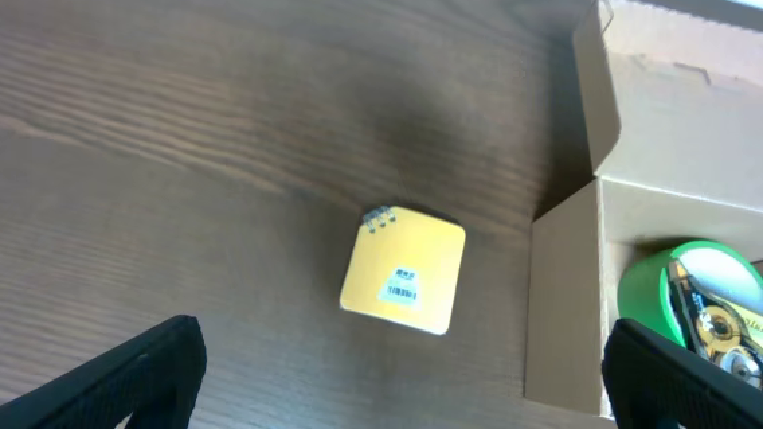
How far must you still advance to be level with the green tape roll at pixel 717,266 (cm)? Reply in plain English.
The green tape roll at pixel 717,266 lies ahead of the gripper tips, along the gripper axis, by 18.8 cm.
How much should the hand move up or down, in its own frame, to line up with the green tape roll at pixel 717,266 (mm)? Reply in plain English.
In the tool frame, the vertical correction needed to align with the green tape roll at pixel 717,266 is 119 mm down.
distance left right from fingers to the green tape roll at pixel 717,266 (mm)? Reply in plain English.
Seen from the wrist camera, the green tape roll at pixel 717,266 is offset from the fingertips by 232 mm to the right.
